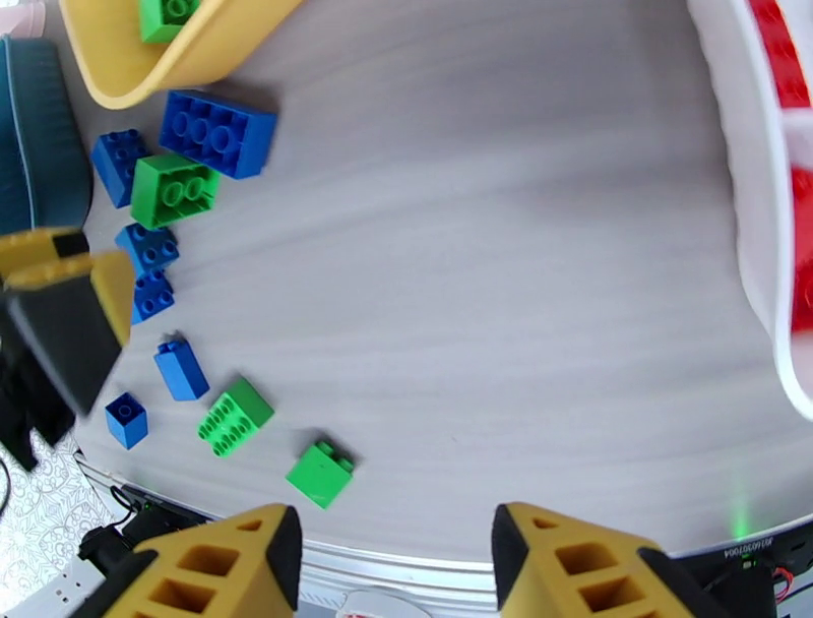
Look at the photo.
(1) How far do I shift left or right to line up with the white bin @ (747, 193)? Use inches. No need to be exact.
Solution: right: 5
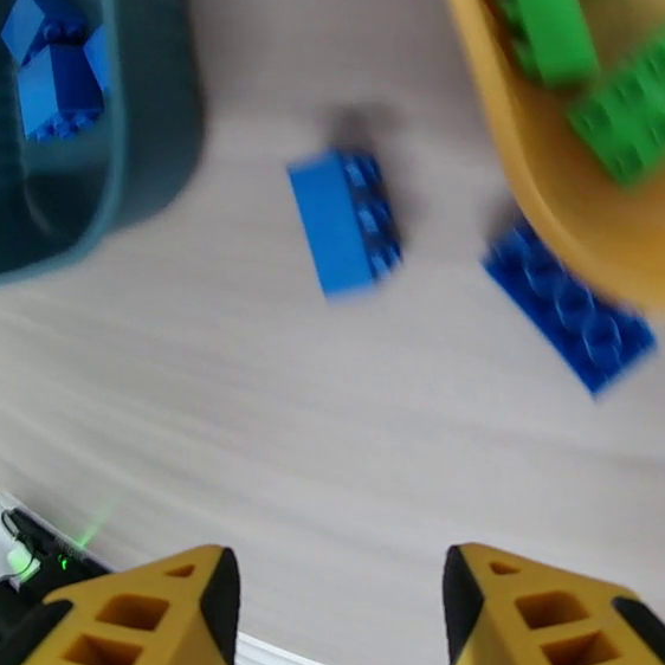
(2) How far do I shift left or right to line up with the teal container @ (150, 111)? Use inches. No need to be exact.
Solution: left: 3
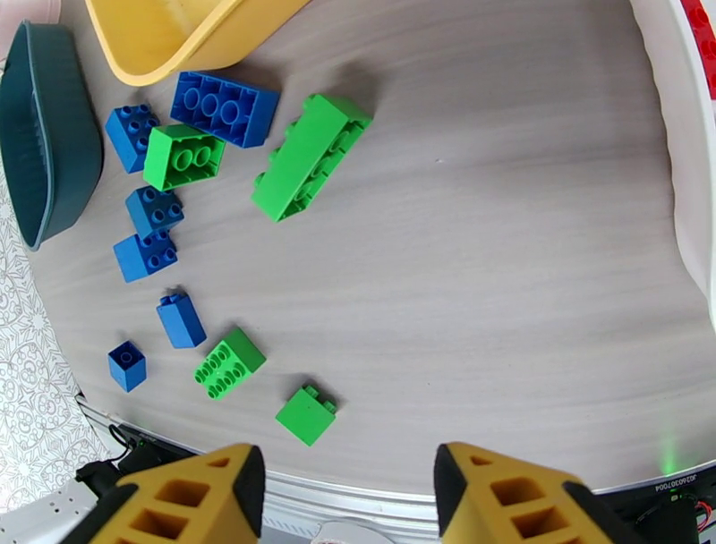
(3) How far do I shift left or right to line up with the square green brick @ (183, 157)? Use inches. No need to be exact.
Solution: left: 4
